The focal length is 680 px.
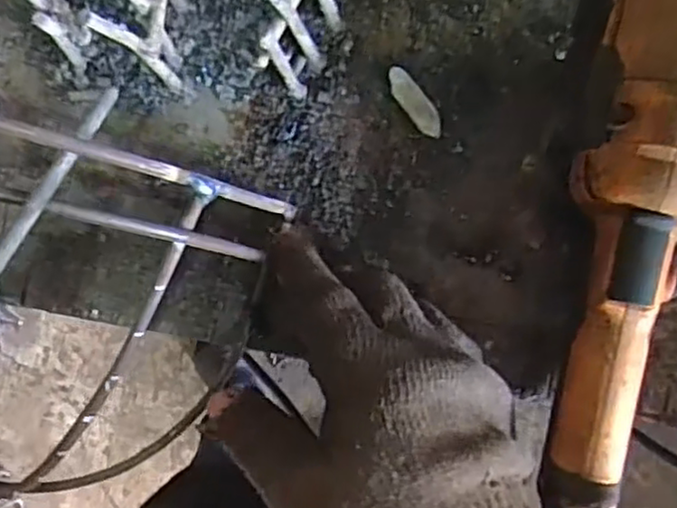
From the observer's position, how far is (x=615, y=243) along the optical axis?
10.76 inches

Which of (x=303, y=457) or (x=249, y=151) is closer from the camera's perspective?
(x=303, y=457)

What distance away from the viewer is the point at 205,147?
32.8 centimetres

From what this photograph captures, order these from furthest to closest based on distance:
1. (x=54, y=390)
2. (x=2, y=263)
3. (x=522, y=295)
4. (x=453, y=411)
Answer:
(x=54, y=390), (x=522, y=295), (x=453, y=411), (x=2, y=263)

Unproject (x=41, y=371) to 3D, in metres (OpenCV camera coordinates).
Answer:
(-0.558, 0.220, 1.244)

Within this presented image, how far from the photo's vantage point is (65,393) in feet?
4.07

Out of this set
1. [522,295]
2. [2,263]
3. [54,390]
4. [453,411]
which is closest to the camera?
[2,263]

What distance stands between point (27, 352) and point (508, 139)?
1176mm

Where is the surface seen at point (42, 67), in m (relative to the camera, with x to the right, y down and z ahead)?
(-0.147, -0.093, 0.330)

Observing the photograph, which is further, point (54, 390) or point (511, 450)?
point (54, 390)

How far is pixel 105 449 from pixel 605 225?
3.779ft

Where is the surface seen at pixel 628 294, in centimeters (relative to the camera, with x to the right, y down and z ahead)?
(11.4, 1.6, 27.0)

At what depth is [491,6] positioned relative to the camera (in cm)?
32.4

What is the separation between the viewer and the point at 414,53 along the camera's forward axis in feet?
1.07

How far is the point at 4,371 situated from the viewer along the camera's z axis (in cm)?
126.4

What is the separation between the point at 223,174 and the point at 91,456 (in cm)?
106.7

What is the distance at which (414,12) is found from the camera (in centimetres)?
32.6

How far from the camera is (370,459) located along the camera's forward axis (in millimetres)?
236

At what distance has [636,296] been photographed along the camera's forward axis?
26.9 centimetres

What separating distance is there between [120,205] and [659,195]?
9.26 inches

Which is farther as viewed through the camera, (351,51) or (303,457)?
(351,51)

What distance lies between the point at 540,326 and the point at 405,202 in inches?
3.35

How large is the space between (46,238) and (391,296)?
17.8cm
